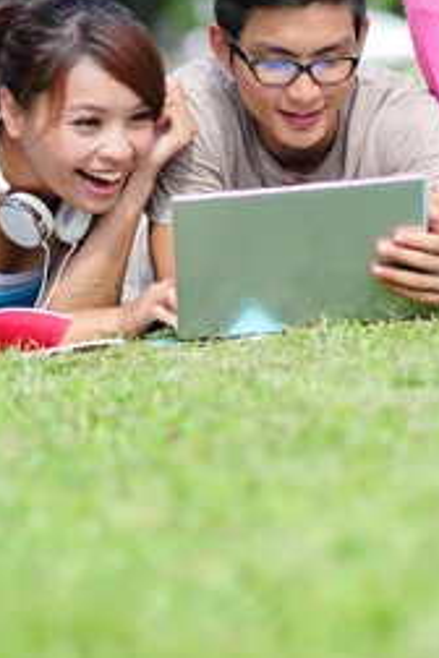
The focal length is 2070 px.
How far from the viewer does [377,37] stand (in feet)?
89.7

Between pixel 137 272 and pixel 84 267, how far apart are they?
0.28 metres

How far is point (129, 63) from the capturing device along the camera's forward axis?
531 cm

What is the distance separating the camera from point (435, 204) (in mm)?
5461

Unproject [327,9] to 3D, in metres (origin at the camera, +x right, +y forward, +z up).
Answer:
(0.27, 5.27, 0.80)

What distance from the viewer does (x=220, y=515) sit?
10.1 feet

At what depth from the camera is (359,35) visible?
17.8ft

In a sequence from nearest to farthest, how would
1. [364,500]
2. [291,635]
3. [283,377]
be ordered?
[291,635] → [364,500] → [283,377]

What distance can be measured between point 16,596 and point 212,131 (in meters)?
3.03

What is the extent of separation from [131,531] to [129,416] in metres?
1.06

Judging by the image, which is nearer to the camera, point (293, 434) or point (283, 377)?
point (293, 434)

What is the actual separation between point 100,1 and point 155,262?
0.70m

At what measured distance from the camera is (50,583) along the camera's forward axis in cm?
272

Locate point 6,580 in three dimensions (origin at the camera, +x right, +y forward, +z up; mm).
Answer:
(-284, 2757, -336)

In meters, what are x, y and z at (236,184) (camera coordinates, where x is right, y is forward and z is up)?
(0.05, 5.64, 0.39)

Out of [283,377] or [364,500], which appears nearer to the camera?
[364,500]

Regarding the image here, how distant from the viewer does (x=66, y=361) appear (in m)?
4.98

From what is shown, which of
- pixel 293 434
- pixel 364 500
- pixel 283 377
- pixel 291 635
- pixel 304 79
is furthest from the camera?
pixel 304 79

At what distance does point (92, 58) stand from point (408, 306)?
102 centimetres

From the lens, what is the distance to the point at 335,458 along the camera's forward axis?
3.46 m

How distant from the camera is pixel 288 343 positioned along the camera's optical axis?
499 cm

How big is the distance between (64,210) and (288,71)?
717 millimetres
